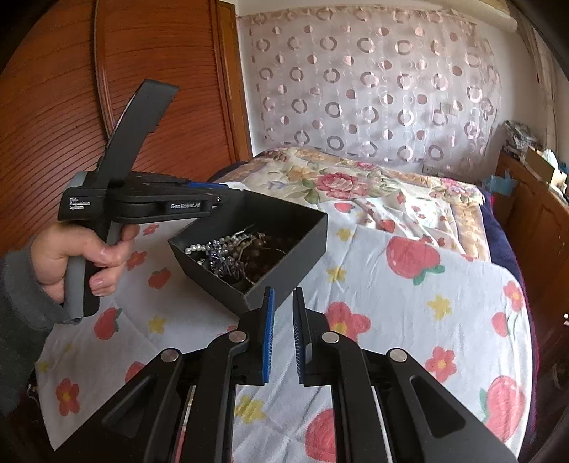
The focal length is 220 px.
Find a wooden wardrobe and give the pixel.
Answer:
[71, 89]

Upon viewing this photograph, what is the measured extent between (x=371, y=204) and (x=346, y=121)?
4.166ft

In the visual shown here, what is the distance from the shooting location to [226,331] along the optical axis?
19.2 centimetres

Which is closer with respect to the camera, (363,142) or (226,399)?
(226,399)

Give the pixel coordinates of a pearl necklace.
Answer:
(202,246)

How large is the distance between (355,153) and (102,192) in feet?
6.666

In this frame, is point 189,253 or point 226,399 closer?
point 226,399

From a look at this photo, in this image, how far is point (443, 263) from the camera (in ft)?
0.736

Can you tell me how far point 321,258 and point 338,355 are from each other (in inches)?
7.64

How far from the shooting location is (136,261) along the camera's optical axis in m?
0.282

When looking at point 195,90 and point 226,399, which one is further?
point 195,90

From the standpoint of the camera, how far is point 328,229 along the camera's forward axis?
297 mm

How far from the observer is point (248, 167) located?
114.8 centimetres

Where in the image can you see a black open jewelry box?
(284, 256)

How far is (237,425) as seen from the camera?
12.1 centimetres

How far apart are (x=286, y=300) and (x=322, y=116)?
1953 mm

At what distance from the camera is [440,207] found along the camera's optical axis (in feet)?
2.578

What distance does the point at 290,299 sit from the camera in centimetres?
21.6

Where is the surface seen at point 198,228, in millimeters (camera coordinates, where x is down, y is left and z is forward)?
(-14, 101, 247)

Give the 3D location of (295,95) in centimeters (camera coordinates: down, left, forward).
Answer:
(-132.6, -11.1, 170.5)
